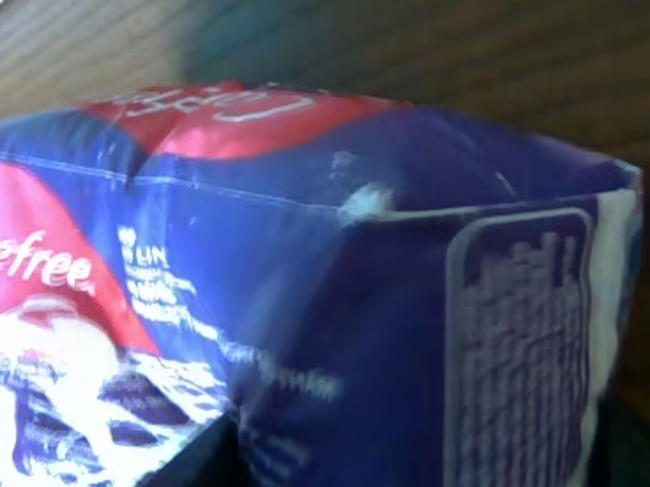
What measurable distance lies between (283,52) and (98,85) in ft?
0.287

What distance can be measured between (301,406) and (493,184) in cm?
3.5

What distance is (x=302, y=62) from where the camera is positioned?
0.134m

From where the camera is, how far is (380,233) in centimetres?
6.3

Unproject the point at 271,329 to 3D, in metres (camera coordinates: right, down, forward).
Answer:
(-0.006, 0.010, 0.071)

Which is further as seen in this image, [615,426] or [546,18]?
[546,18]

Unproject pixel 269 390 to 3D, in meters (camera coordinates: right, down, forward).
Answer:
(-0.006, 0.018, 0.071)

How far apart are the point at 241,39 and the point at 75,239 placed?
6.9 centimetres

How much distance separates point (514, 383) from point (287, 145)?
4.3cm

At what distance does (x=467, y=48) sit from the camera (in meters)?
0.105

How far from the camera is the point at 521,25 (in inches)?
3.80

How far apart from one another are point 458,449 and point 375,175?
0.111ft

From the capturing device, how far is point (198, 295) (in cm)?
8.2

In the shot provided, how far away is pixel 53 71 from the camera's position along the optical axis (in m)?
0.217

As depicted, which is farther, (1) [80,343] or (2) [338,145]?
(1) [80,343]

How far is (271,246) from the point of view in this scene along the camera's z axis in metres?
0.072

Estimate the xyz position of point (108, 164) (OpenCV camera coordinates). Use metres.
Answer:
(-0.034, -0.013, 0.097)

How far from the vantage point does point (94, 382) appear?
0.109 meters

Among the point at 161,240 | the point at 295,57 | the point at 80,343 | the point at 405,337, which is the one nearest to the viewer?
the point at 405,337

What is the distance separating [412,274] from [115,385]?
0.065 metres

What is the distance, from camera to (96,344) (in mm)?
106

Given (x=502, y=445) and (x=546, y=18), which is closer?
(x=502, y=445)

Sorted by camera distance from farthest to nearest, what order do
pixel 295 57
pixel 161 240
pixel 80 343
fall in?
1. pixel 295 57
2. pixel 80 343
3. pixel 161 240
